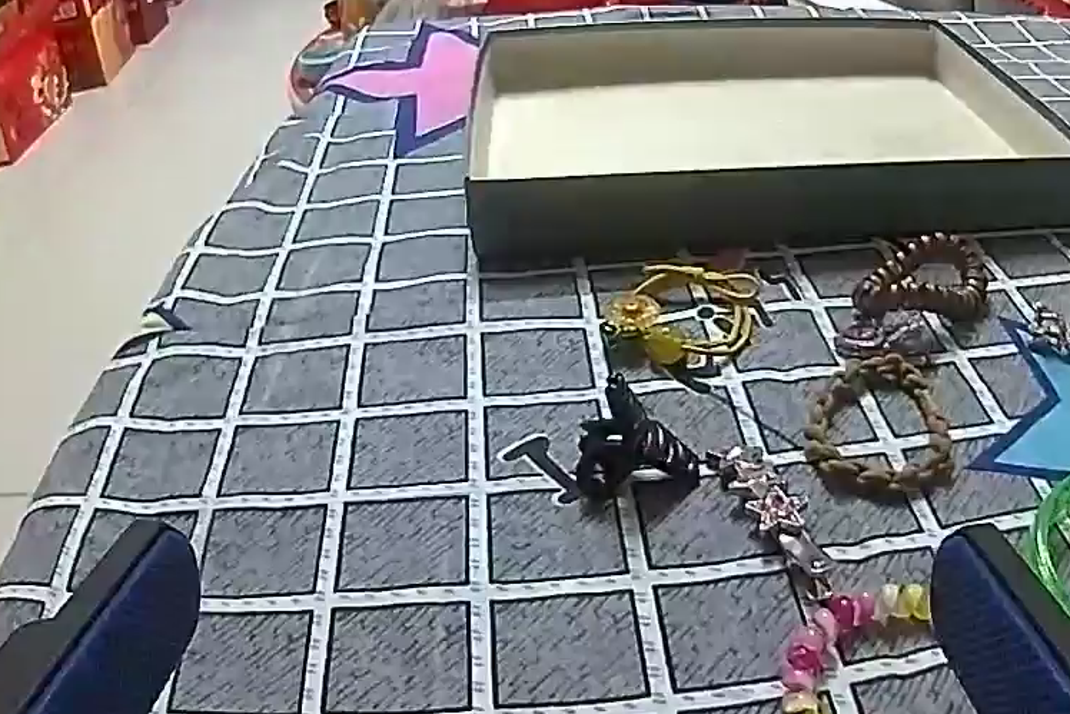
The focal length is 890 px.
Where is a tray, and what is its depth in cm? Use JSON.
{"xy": [653, 139], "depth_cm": 45.2}
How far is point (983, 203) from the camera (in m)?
0.357
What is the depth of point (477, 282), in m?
0.351
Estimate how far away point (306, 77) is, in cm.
114.3
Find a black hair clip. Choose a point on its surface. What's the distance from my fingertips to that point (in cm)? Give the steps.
Where the fingertips would meet: at (562, 506), depth ~ 13.1 cm
Black hair clip: at (628, 442), depth ~ 24.9 cm
Forward = object depth - fingertip depth = 24.9 - 13.1 = 11.8 cm
Right of the fingertips ~ 1.9 cm
Down from the fingertips ~ 1.3 cm
Distance = sqrt(forward**2 + right**2 + down**2) = sqrt(11.8**2 + 1.9**2 + 1.3**2) = 12.0 cm
